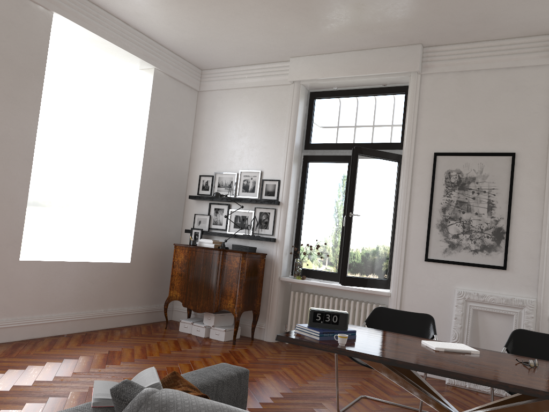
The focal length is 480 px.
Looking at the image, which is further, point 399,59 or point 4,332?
point 399,59

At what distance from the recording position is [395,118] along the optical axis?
6360mm

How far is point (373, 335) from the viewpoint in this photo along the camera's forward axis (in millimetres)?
3560

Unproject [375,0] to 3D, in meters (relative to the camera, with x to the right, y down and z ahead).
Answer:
(1.06, -2.26, 4.99)

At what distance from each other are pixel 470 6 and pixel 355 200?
96.9 inches

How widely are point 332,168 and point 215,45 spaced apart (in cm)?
235

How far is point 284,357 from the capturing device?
575 centimetres

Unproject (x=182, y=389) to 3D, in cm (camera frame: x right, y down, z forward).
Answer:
(-38, 71, 195)

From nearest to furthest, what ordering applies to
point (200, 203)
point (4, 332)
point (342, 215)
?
point (4, 332)
point (342, 215)
point (200, 203)

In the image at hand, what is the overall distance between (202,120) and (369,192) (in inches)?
120

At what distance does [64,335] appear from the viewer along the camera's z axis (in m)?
5.66

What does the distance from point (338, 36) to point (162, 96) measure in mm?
2683

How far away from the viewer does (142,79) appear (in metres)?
6.85

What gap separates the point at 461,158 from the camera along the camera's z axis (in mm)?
5626

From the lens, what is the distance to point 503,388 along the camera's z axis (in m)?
2.49

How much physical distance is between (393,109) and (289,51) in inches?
63.9

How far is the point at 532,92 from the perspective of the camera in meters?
5.35

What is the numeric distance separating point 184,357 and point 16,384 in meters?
1.79

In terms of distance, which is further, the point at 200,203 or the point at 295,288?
the point at 200,203

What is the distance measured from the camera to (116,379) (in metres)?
4.25

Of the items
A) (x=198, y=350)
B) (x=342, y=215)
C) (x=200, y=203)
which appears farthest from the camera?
(x=200, y=203)

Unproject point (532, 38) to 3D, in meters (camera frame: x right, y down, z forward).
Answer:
(2.91, -2.01, 5.36)

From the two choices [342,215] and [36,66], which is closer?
[36,66]
